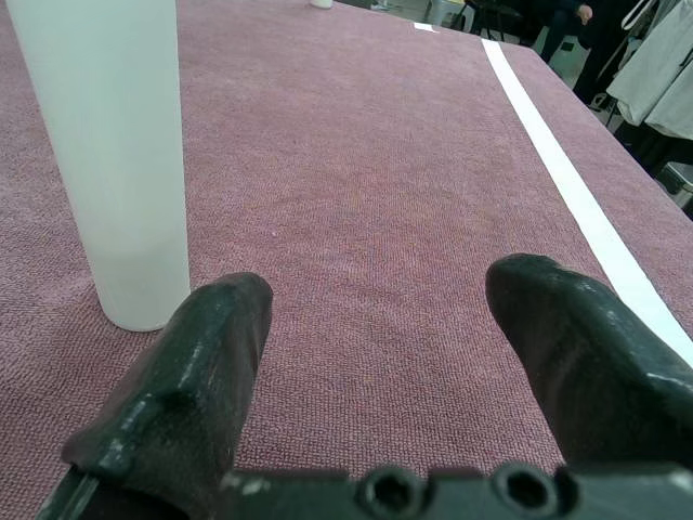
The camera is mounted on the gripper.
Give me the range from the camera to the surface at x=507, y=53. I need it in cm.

About 72.2cm from the camera.

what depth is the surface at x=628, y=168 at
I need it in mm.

The surface at x=628, y=168 sits about 434mm away.

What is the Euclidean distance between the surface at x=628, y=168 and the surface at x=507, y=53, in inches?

roughly 14.9in

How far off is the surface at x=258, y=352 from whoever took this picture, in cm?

I'd estimate 9.4cm.

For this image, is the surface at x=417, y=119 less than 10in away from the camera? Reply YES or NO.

NO.

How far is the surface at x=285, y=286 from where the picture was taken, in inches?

Somewhere near 8.2in.

